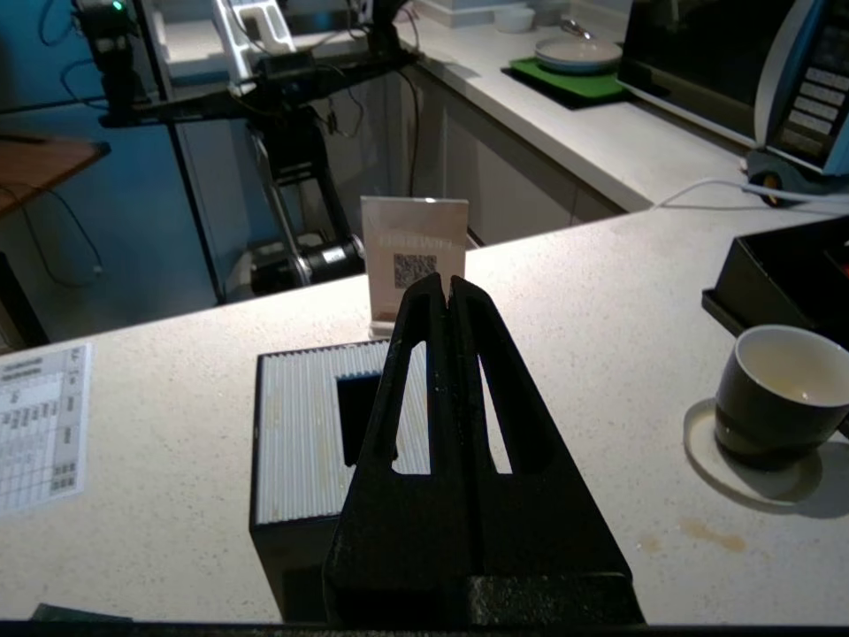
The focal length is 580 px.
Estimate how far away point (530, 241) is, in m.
0.77
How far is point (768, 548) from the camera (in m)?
0.43
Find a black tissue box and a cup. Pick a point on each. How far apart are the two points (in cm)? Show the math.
Black tissue box: at (307, 433), depth: about 33.6 cm
Cup: at (783, 399), depth: about 41.6 cm
Difference in the image plane: about 33.3 cm
Depth difference = 41.6 - 33.6 = 8.0 cm
Straight-line distance = sqrt(difference in the image plane^2 + depth difference^2) = sqrt(33.3^2 + 8.0^2) = 34.2 cm
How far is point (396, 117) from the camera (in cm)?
189.4
